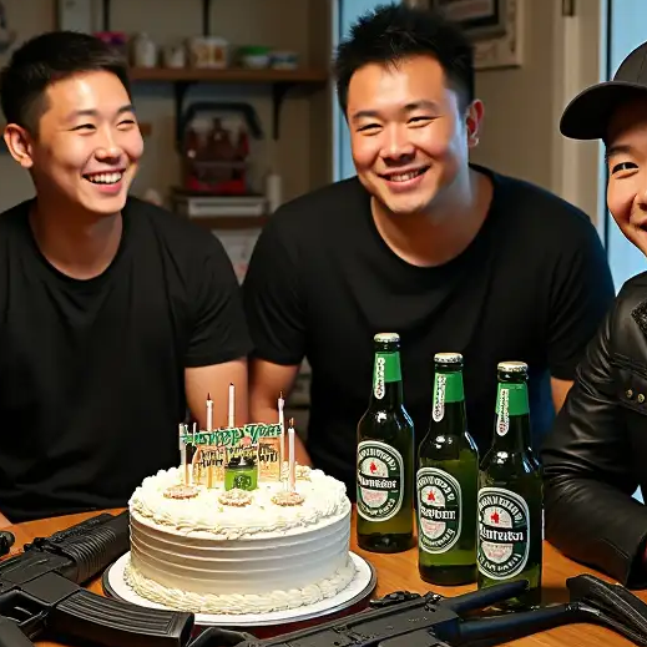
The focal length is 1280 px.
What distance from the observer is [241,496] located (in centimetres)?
162

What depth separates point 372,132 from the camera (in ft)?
7.94

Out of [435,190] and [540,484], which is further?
[435,190]

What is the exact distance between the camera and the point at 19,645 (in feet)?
4.49

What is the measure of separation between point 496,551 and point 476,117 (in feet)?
3.85

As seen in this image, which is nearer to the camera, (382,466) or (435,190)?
(382,466)

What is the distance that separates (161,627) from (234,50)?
4.04 meters

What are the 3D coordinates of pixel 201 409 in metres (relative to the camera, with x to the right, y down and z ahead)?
(-0.25, 0.18, 2.62)

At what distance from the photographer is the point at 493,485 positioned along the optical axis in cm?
163

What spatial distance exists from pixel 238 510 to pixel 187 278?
3.72 ft

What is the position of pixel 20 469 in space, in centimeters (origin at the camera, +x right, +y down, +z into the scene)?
(-60, 29, 252)

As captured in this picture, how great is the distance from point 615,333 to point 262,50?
11.2 ft

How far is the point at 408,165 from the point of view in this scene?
94.3 inches

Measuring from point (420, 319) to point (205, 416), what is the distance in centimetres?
52

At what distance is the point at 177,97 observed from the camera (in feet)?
16.8

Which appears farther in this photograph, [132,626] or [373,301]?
[373,301]

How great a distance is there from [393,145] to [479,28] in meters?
1.73

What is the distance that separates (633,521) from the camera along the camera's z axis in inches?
67.4

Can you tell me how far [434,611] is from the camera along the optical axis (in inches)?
58.1

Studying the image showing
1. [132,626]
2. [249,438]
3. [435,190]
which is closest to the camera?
[132,626]

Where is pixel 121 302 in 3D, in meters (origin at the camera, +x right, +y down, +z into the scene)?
(-0.41, -0.04, 2.56)

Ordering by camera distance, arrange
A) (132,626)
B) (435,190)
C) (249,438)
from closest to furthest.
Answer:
(132,626)
(249,438)
(435,190)

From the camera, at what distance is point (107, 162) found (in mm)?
2505
